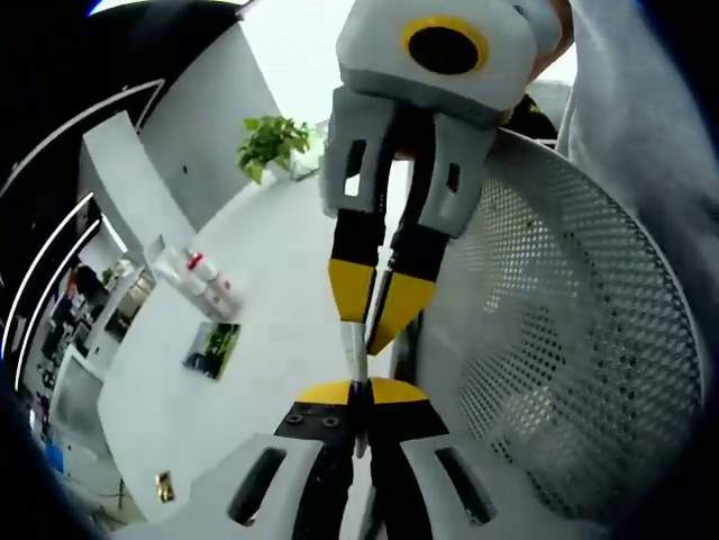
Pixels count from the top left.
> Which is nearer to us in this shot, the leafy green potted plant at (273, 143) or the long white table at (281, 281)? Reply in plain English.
From the camera's viewpoint, the closer of the leafy green potted plant at (273, 143) and the long white table at (281, 281) is the long white table.
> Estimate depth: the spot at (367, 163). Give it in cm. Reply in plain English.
Along the camera's viewing axis, the spot at (367, 163) is 9.6 centimeters out.
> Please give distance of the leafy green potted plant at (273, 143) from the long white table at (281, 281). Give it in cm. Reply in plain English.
Between the leafy green potted plant at (273, 143) and the long white table at (281, 281), the distance is 78.0 centimeters.
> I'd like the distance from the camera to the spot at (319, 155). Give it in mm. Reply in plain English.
Seen from the camera, the spot at (319, 155) lies at a depth of 1030 millimeters.
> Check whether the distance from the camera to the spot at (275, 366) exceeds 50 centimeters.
no
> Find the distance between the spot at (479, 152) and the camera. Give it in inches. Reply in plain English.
The spot at (479, 152) has a depth from the camera of 3.6 inches.
